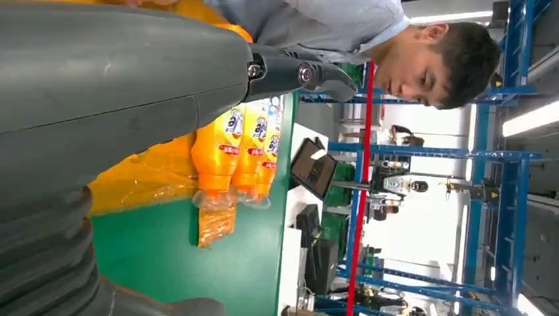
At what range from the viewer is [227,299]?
1.965ft

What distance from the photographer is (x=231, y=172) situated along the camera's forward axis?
0.450 metres

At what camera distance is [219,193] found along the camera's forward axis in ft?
1.484

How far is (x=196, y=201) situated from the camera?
0.452 metres
